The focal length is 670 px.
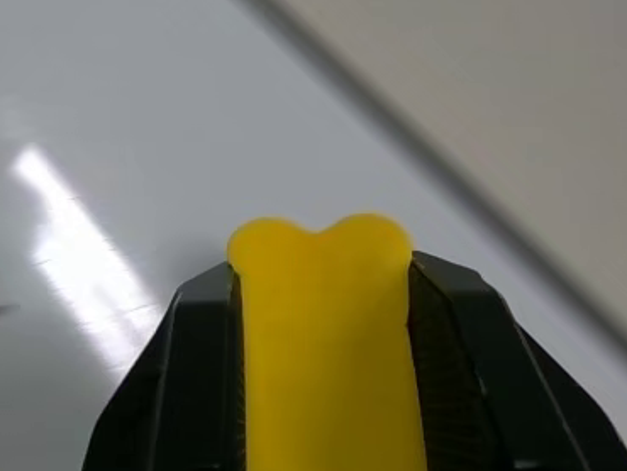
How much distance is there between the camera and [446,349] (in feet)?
0.255

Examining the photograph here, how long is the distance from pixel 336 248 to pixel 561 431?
0.044m

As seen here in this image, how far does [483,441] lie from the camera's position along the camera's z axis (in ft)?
0.217

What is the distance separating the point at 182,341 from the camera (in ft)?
0.245

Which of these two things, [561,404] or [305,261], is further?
[305,261]

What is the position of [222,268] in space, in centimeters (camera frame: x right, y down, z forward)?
(-1.3, 0.5, 9.8)

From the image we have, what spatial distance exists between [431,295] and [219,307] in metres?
0.027

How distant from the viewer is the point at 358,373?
8.9cm

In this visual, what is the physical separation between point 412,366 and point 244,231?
33 mm

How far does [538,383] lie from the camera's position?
70 millimetres

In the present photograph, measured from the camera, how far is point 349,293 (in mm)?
96

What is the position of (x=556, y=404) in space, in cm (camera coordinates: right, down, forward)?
(2.4, 1.7, 6.9)

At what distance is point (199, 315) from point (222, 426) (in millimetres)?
19

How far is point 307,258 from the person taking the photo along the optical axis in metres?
0.100

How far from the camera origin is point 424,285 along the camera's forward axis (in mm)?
91

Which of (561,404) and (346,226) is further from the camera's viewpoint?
(346,226)

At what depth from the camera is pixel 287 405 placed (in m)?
0.085

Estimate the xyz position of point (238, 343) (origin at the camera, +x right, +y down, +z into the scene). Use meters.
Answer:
(-0.009, 0.012, 0.078)

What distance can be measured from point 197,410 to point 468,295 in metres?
0.036

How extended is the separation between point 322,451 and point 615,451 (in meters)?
0.032
